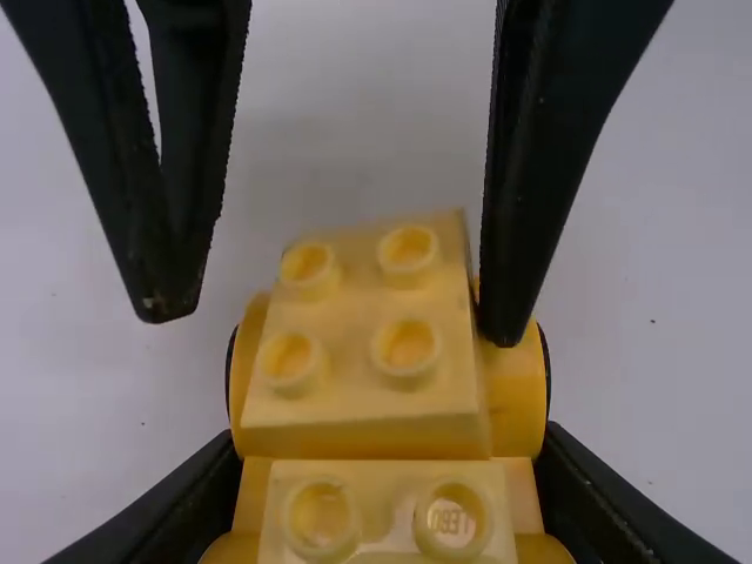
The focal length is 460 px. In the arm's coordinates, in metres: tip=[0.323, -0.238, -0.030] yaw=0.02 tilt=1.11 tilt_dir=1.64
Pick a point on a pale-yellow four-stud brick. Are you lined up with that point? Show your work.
Pale-yellow four-stud brick: pixel (370, 394)
Where the gripper would land if lowered vertically: (388, 452)
Offset right in the picture ≈ 0.001 m
Offset up in the picture ≈ -0.004 m
Picture right, in the arm's axes = (cos(yaw), sin(yaw)) = (cos(0.02), sin(0.02)) = (1.000, 0.020)
Picture up, in the arm's axes = (-sin(yaw), cos(yaw)) = (-0.020, 1.000)
Move = offset right × picture right + offset up × picture up = 0.001 × (1.000, 0.020) + (-0.004) × (-0.020, 1.000) = (0.001, -0.004) m
Goal = tip + move = (0.323, -0.238) + (0.001, -0.004) = (0.324, -0.242) m
Length of the move = √(0.001² + (-0.004)²) = 0.004 m
Lined up (within 0.02 m)? 0.004 < 0.02, so yes
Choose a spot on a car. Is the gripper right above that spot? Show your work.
Car: pixel (280, 507)
Where the gripper would land if lowered vertically: (388, 452)
Offset right in the picture ≈ -0.012 m
Offset up in the picture ≈ -0.016 m
Picture right, in the arm's axes = (cos(yaw), sin(yaw)) = (cos(0.02), sin(0.02)) = (1.000, 0.020)
Picture up, in the arm's axes = (-sin(yaw), cos(yaw)) = (-0.020, 1.000)
Move = offset right × picture right + offset up × picture up = -0.012 × (1.000, 0.020) + (-0.016) × (-0.020, 1.000) = (-0.012, -0.016) m
Goal = tip + move = (0.323, -0.238) + (-0.012, -0.016) = (0.311, -0.254) m
Length of the move = √((-0.012)² + (-0.016)²) = 0.02000 m
Lined up (within 0.02 m)? 0.02000 ≥ 0.02, so no
